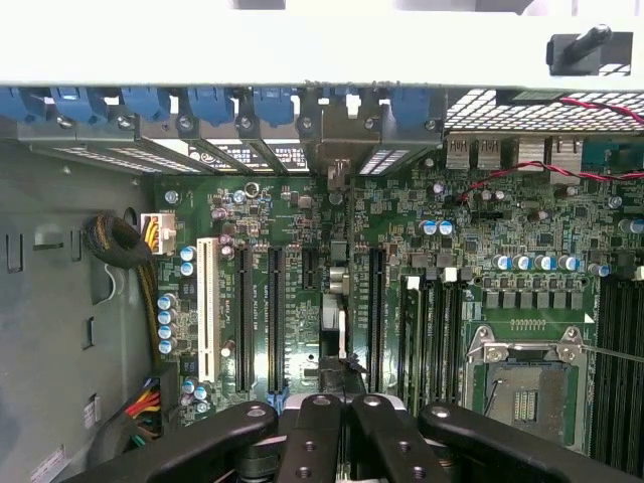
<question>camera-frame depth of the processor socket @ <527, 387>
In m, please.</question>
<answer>0.246</answer>
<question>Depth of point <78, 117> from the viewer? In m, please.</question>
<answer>0.124</answer>
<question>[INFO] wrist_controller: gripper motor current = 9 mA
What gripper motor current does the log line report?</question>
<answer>The log line reports a gripper motor current of 9 mA.</answer>
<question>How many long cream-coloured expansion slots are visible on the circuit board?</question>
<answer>One slot</answer>
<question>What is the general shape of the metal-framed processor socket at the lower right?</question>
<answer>Roughly rectangular</answer>
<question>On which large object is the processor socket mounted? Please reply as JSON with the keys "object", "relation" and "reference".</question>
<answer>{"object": "processor socket", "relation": "on", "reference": "green motherboard"}</answer>
